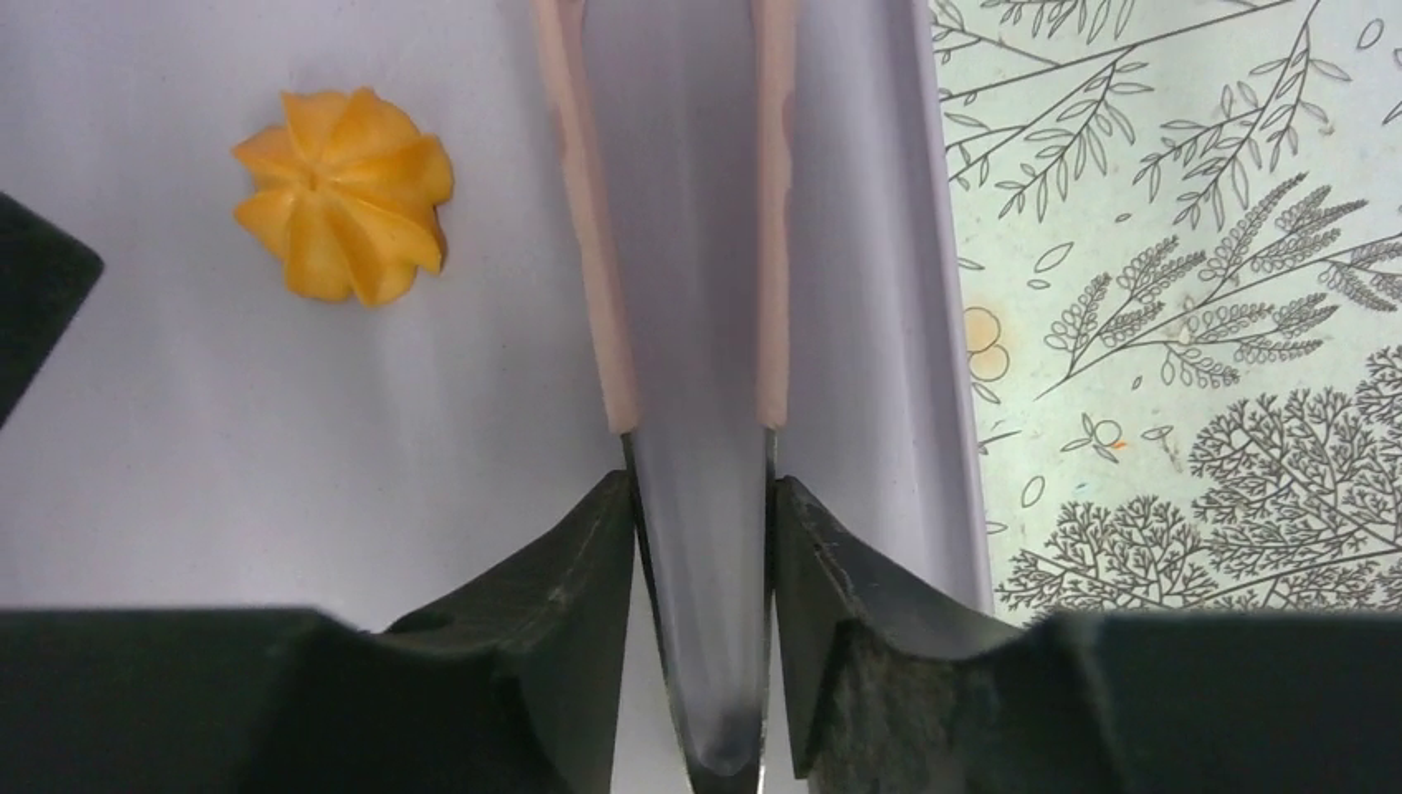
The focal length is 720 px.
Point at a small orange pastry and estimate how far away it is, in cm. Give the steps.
Location: (352, 172)
Edge pixels: (239, 204), (451, 193)
Size in the image = sqrt((451 - 239)^2 + (204 - 193)^2) = 212 px
Real size: about 4.0 cm
Distance from the camera = focal length * real size / size in the image = 720 * 4.0 / 212 = 13.6 cm
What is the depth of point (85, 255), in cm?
7.0
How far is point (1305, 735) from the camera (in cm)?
3.1
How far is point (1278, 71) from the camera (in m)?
0.144
